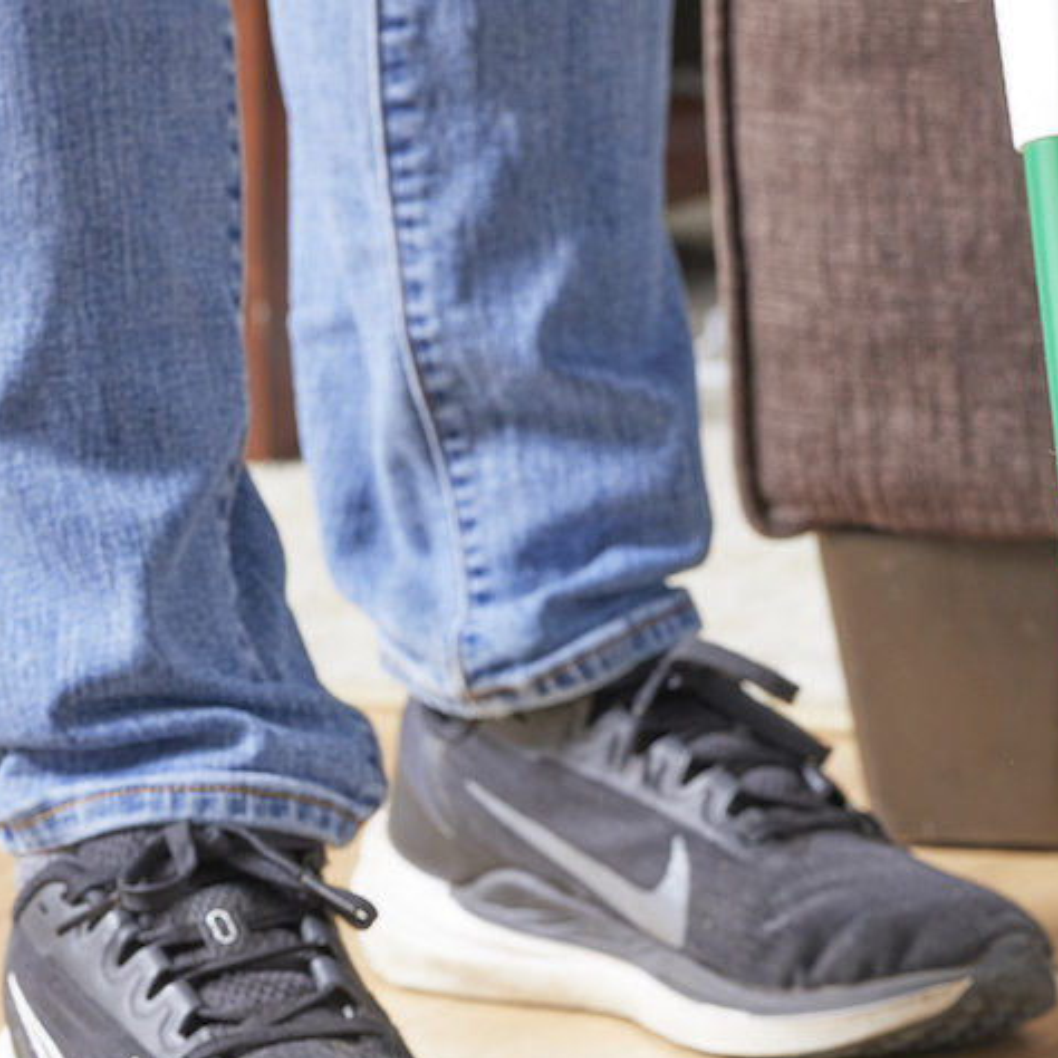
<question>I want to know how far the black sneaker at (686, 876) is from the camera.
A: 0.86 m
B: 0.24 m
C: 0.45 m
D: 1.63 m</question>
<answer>D</answer>
